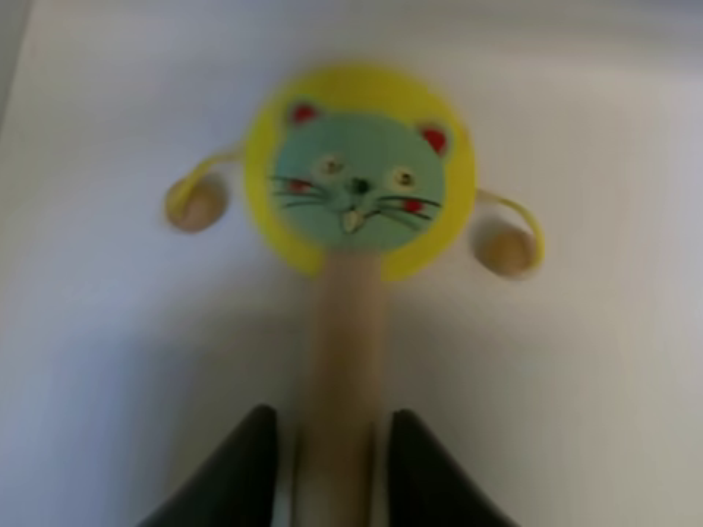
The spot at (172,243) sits 10.3 cm from the camera.
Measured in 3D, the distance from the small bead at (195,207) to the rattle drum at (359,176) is 3.7 cm.
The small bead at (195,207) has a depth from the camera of 10.5 cm.
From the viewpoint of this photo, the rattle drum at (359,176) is 10.7 cm away.
